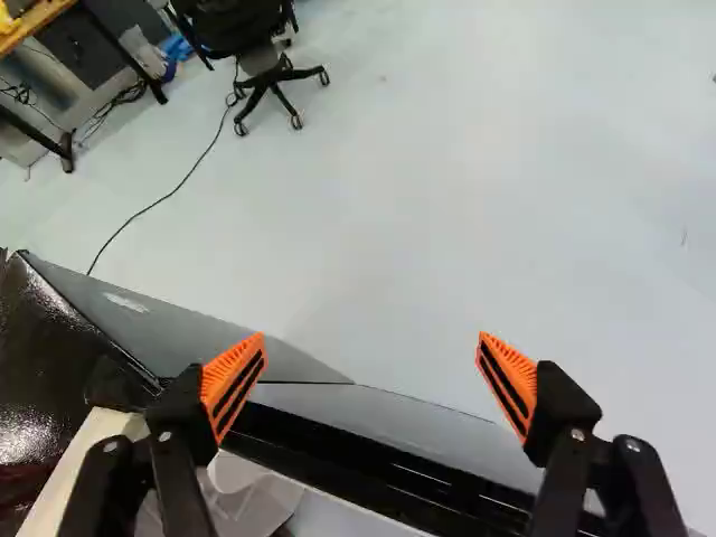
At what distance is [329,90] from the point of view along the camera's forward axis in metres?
1.660

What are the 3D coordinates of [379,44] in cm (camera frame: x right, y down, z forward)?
(6.8, -154.3, 172.4)

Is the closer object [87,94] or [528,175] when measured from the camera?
[528,175]

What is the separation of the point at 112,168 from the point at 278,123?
1274mm

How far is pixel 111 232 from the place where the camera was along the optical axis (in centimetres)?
158.9

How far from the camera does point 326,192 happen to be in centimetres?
135.2

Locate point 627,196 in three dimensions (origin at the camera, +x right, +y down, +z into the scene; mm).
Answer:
(1007, -329, 1027)

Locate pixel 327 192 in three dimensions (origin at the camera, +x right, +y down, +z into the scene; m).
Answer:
(-0.212, -0.441, 1.351)

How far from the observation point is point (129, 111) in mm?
2085

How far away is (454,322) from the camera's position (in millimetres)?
993

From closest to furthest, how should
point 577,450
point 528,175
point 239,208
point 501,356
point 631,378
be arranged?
point 577,450 → point 501,356 → point 631,378 → point 528,175 → point 239,208

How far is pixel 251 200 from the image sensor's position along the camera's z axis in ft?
4.733

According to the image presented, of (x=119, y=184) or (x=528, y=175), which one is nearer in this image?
(x=528, y=175)

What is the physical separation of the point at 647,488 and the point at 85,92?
3.411m

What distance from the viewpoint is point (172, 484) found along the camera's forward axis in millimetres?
87

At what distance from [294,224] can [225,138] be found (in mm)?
919

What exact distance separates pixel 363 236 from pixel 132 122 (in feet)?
7.281

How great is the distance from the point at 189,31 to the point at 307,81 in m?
0.678

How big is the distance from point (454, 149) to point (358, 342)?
1014 millimetres

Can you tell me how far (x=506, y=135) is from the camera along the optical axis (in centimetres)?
125.1

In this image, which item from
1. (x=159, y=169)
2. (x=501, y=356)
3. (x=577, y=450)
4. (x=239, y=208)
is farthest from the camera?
(x=159, y=169)

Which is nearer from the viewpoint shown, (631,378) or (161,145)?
(631,378)

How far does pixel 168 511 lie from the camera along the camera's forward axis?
0.258 ft
